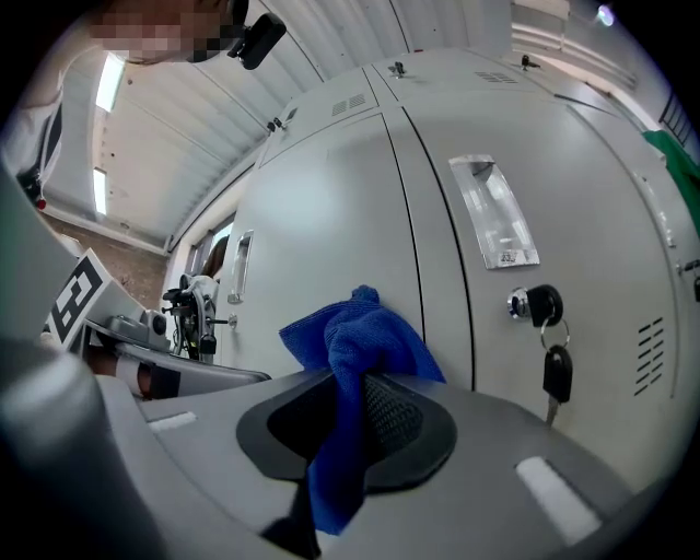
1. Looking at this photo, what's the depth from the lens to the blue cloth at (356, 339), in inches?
3.9
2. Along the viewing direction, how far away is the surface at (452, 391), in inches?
2.3
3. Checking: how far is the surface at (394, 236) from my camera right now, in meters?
0.124
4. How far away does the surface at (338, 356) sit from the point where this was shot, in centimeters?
9.7
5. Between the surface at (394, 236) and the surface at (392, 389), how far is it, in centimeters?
10.3
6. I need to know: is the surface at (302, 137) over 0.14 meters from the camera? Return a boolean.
true
